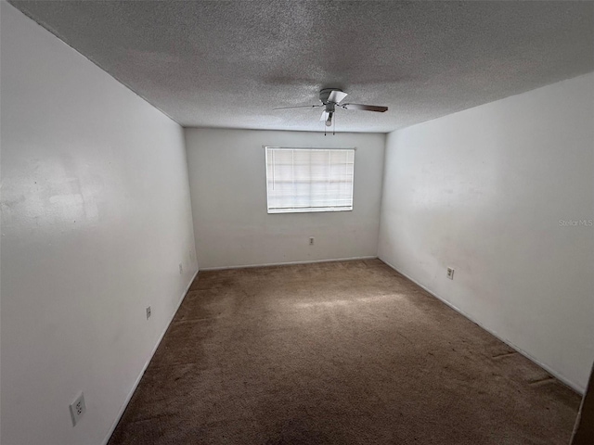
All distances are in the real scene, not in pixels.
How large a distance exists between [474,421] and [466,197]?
1997 mm

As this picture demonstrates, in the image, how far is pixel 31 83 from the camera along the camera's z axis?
1.01 m

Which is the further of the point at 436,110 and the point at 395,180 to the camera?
the point at 395,180

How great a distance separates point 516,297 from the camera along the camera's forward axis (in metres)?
2.12

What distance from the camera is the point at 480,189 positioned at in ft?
7.93

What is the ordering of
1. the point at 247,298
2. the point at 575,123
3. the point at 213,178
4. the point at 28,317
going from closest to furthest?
the point at 28,317, the point at 575,123, the point at 247,298, the point at 213,178

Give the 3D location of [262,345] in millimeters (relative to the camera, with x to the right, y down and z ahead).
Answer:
(-324, 1143, 2232)

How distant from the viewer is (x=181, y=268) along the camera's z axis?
304cm

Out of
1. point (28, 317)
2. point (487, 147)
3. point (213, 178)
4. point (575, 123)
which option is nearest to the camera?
point (28, 317)

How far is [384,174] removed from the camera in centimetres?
416

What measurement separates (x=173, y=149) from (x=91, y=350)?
7.49 ft

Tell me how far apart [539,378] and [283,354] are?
2008mm

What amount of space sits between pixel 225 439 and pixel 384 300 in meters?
2.21

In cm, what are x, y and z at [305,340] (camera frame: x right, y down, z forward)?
(8, 113, 229)

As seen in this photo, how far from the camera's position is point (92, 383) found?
1326 mm

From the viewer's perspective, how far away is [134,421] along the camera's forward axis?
5.09 feet

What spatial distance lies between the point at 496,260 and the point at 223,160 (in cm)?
354

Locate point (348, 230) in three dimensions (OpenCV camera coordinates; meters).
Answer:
(0.92, 0.14, 4.28)

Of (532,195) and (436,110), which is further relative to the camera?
(436,110)

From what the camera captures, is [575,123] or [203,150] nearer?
[575,123]

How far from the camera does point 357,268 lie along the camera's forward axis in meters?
4.00

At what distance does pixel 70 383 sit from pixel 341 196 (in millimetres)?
3740

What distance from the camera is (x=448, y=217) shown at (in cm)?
285
